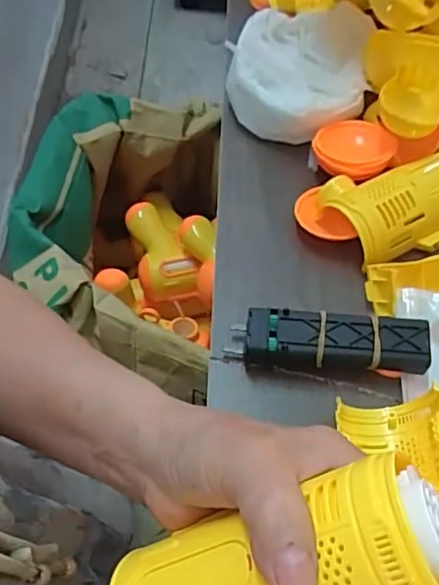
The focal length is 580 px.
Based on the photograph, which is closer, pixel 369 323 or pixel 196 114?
pixel 369 323

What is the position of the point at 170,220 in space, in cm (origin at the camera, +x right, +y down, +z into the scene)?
(-6.0, -8.4, 75.5)

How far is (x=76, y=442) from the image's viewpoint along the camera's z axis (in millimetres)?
261

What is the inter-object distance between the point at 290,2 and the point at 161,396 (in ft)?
1.351

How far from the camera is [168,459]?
215mm

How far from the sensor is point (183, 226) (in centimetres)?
70.1

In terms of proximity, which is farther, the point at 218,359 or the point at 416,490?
the point at 218,359

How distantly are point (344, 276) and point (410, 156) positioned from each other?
0.337 feet

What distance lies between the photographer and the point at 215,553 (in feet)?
0.639

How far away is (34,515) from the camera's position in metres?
0.227

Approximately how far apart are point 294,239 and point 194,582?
27.0 centimetres

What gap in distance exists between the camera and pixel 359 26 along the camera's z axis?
49.5 cm

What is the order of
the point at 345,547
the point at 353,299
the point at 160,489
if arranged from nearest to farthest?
the point at 345,547 → the point at 160,489 → the point at 353,299

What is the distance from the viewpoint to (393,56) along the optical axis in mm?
481

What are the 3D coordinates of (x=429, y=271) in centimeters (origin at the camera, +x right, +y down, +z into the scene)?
(13.7, -1.2, 37.8)

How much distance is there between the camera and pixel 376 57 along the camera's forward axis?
0.478 m

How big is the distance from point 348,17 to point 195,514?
0.431 metres

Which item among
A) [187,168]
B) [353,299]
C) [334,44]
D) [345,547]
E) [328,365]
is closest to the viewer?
[345,547]

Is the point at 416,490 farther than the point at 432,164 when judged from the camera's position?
No

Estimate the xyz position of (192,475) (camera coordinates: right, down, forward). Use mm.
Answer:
(-10, 67, 204)

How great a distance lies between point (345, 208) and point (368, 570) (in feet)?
0.872

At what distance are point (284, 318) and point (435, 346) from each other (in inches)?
3.99

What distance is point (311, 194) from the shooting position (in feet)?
1.396
